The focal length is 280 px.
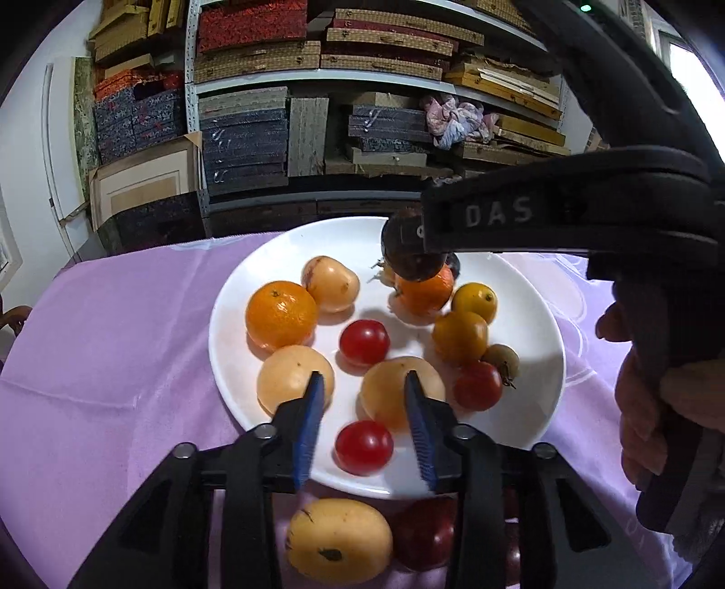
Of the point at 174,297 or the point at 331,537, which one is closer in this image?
the point at 331,537

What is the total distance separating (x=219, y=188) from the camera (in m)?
1.101

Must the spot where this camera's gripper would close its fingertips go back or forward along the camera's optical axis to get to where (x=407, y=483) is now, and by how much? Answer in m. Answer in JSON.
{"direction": "back", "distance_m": 0.023}

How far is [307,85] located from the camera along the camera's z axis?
93.9 cm

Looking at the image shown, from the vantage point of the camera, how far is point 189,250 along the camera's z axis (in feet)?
0.965

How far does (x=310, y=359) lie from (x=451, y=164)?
4.439ft

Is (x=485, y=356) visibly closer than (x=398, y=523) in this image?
No

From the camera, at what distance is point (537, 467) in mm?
57

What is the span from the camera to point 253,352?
17.5cm

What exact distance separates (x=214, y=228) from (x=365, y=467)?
1.412 metres

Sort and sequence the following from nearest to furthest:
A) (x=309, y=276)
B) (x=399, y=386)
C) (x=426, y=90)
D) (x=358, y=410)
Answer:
(x=399, y=386) → (x=358, y=410) → (x=309, y=276) → (x=426, y=90)

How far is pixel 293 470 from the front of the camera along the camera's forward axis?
6.3 centimetres

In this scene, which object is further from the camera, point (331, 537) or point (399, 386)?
point (399, 386)

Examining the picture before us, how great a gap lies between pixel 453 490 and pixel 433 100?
4.725 feet

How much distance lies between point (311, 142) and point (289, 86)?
30.5 centimetres

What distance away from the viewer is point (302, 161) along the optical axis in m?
1.127

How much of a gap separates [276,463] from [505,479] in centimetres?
6.5

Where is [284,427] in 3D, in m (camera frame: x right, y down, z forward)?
(-0.025, 0.038, 0.081)

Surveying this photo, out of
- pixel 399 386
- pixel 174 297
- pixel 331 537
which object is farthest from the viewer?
pixel 174 297

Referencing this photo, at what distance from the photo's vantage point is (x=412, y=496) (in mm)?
99

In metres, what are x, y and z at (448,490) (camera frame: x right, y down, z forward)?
(0.023, 0.050, 0.063)

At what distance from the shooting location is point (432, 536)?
0.085 m

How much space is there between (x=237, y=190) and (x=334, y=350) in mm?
1247

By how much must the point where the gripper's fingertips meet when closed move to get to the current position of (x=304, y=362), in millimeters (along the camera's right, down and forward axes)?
(-32, -6, 14)

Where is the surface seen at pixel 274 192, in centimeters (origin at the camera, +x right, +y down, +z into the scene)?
(-42.5, -55.2, 119.8)

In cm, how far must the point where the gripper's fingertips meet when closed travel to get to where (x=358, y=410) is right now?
4.1

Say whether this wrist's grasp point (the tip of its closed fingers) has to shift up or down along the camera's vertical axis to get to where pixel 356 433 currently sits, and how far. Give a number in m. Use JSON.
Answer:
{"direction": "down", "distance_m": 0.022}
